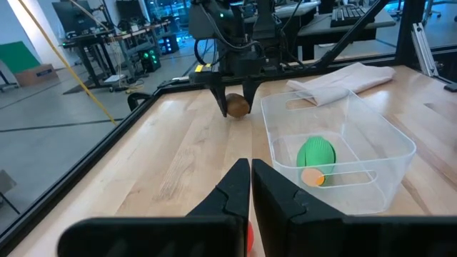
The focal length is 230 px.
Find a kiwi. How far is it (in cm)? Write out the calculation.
Pixel: (238, 106)
Edges: (237, 94), (238, 118)
Apparent size = sqrt((238 - 237)**2 + (118 - 94)**2) = 24 px
True size ~ 5.2 cm
Depth = focal length * true size / apparent size = 230 * 5.2 / 24 = 49.8 cm
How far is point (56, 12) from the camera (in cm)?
339.8
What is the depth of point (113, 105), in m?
3.35
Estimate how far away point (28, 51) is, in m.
4.99
